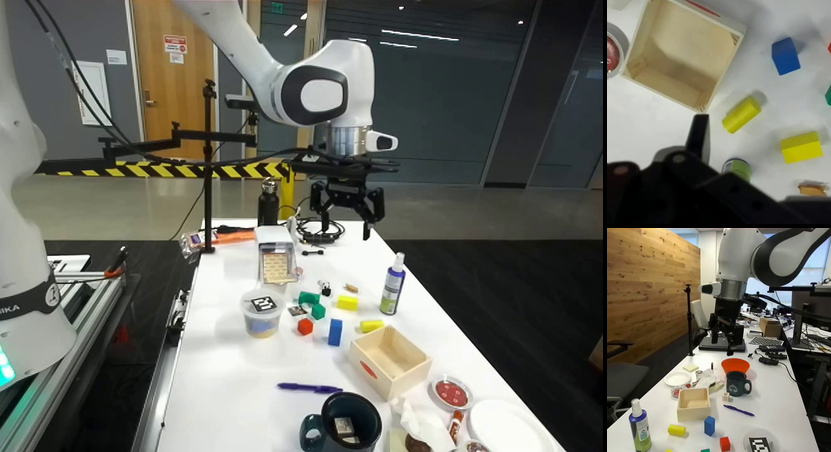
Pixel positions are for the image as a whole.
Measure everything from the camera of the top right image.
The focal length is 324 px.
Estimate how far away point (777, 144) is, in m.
0.541
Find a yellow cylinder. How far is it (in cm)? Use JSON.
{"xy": [741, 115], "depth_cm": 49.4}
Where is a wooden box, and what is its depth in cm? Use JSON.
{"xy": [683, 50], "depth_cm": 49.5}
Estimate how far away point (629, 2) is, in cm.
47.7
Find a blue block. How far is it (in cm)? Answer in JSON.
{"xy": [786, 56], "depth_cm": 41.8}
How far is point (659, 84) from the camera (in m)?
0.476
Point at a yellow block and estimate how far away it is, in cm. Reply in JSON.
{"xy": [802, 147], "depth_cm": 50.3}
